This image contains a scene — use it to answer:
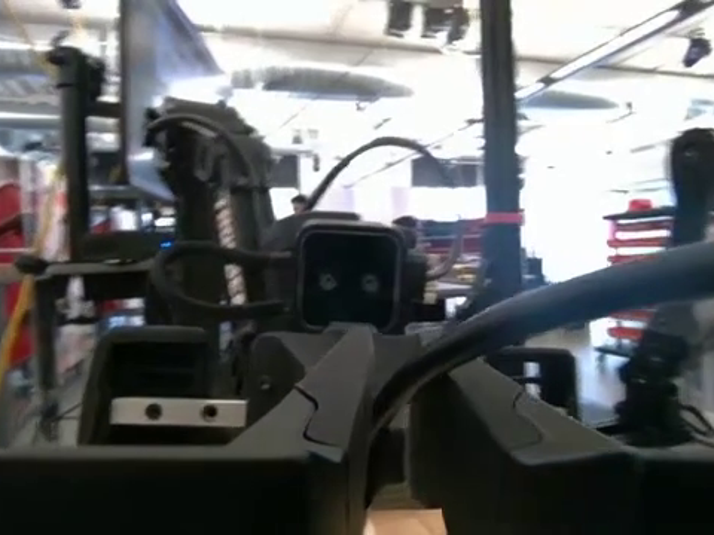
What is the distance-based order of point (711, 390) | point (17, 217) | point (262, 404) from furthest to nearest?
point (17, 217)
point (711, 390)
point (262, 404)

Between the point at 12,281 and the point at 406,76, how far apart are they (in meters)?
3.52

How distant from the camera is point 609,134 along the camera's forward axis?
14.710ft

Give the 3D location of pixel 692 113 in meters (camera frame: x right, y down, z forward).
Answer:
(3.050, -1.401, 4.391)

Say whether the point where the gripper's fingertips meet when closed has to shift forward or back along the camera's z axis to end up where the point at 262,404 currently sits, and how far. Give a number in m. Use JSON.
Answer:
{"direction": "forward", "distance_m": 0.073}

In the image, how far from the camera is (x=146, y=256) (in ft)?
2.60

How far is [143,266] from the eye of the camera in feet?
2.58

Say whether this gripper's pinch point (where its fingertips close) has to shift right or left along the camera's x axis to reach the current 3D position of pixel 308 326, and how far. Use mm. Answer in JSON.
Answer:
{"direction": "left", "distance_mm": 31}

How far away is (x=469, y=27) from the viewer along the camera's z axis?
3684 millimetres

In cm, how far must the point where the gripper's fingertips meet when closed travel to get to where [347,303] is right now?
11.4

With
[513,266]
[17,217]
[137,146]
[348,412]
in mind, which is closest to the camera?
[348,412]

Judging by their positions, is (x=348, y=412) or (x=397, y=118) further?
(x=397, y=118)

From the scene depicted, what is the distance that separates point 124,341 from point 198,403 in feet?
0.13

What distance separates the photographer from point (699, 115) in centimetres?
439.3

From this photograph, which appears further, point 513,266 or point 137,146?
point 137,146

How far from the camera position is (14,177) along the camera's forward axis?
2955mm

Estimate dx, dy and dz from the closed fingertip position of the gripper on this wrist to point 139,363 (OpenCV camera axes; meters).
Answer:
(-0.097, 0.019, 0.083)

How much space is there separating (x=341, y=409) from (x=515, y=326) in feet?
0.09

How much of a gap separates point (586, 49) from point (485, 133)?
4317 mm

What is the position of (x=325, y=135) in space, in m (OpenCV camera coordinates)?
(-0.293, -1.196, 4.385)

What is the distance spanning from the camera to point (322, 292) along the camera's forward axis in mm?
222

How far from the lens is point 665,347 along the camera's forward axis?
0.62m

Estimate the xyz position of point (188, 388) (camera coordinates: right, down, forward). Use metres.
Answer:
(-0.069, 0.050, 0.196)

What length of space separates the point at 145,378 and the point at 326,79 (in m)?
4.25

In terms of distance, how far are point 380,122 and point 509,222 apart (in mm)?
4006

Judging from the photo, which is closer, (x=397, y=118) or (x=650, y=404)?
(x=650, y=404)

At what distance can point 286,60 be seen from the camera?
3984mm
